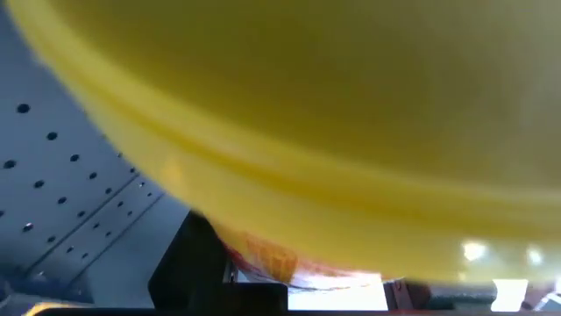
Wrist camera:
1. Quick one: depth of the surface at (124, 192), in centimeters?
Its depth is about 24.9 centimeters.
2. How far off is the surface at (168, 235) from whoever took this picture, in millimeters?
It's roughly 280 millimeters from the lens.
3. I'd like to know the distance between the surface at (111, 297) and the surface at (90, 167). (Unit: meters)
Approximately 0.122 meters.
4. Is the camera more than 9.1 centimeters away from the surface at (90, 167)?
Yes.
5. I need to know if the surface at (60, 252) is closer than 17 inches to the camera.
Yes.
